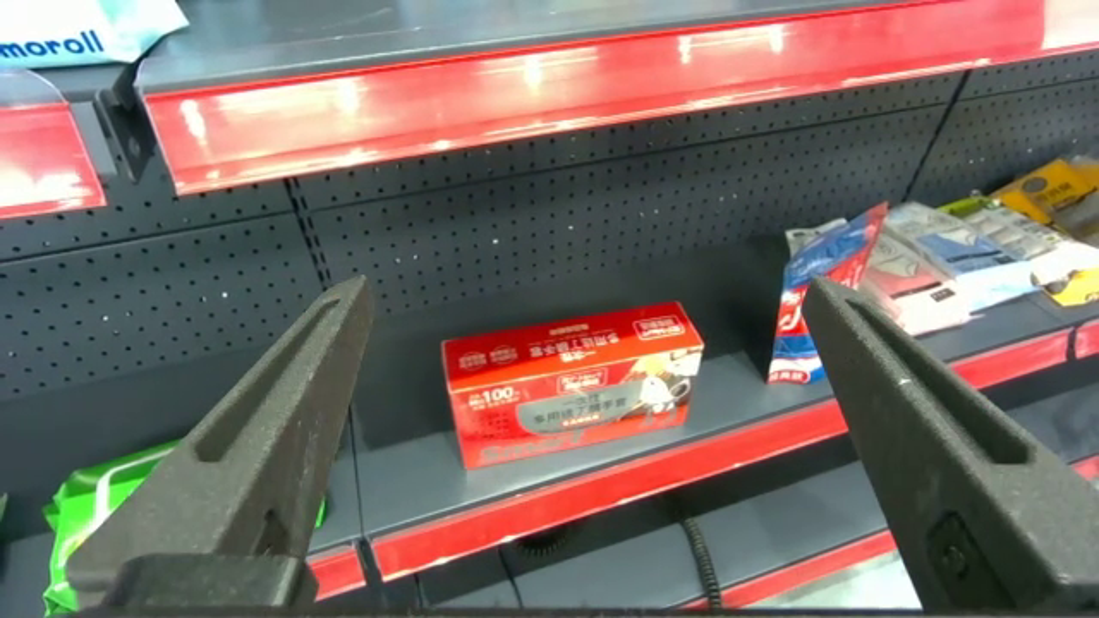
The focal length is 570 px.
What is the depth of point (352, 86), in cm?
24.6
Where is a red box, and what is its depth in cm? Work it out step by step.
Pixel: (576, 381)
Opposite edges: (451, 406), (700, 360)
Size in pixels = sqrt((700 - 451)^2 + (406 - 360)^2) = 253 px
True size: about 23.7 cm
Depth = focal length * true size / size in pixels = 570 * 23.7 / 253 = 53.4 cm
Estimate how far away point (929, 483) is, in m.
0.087
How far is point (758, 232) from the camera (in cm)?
85.2
